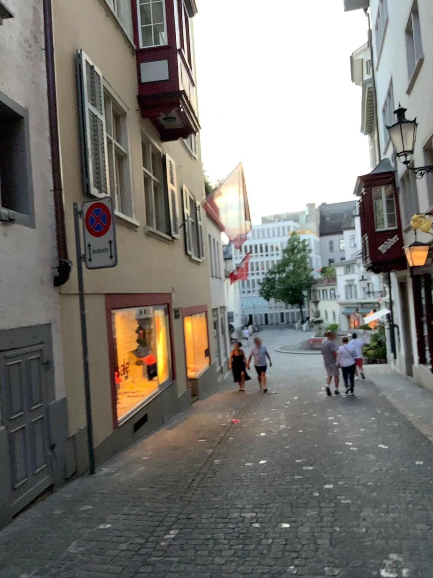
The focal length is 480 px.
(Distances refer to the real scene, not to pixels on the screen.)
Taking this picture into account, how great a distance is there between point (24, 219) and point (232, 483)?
323cm

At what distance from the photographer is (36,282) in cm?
466

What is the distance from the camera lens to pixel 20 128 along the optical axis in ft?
14.4

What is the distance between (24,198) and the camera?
4.45 m

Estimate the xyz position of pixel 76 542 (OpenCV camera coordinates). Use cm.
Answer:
(-103, 192, 360)

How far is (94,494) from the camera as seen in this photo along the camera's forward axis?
15.5 feet

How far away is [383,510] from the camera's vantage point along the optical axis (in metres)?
3.91

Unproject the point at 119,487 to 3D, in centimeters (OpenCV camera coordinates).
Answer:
(-97, 208, 491)

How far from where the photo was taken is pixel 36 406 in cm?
468

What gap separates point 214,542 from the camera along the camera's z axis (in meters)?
3.48

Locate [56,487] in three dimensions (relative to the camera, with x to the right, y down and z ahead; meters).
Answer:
(-1.64, 2.11, 4.98)

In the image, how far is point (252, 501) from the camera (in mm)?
4266

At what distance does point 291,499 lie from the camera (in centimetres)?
425

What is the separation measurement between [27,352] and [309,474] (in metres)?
3.03
